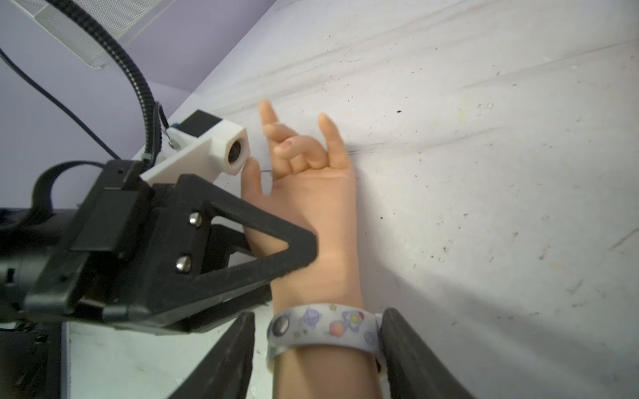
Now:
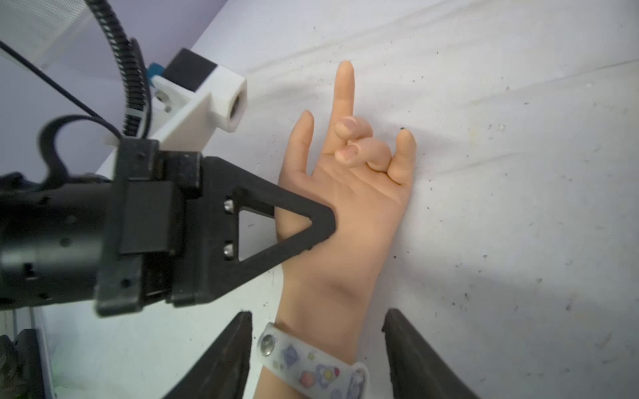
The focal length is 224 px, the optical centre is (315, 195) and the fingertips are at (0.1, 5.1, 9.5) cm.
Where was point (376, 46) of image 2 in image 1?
[382, 47]
